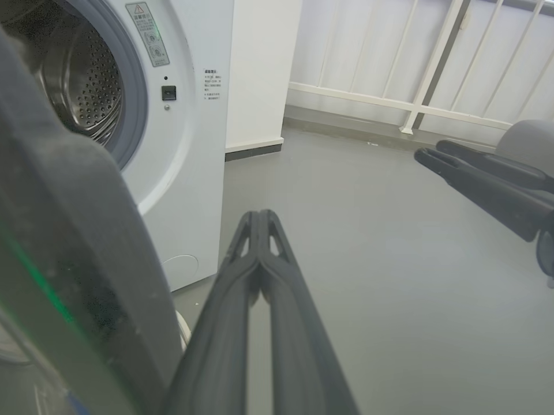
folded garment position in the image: can't see any folded garment
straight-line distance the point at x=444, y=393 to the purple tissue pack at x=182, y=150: not in this picture
